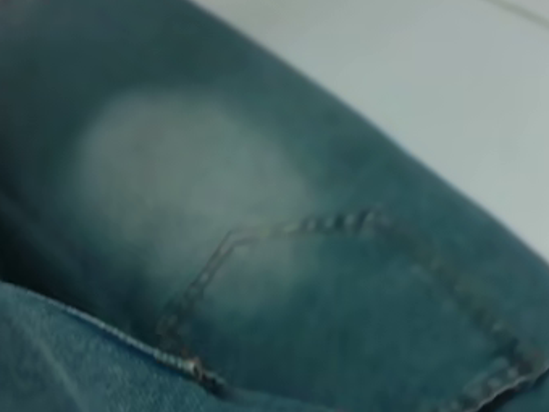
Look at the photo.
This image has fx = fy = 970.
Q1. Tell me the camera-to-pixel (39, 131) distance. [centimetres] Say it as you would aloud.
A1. Forty-seven centimetres.

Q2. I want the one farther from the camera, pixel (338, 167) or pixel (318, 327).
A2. Pixel (338, 167).

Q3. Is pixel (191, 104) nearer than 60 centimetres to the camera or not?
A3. Yes.

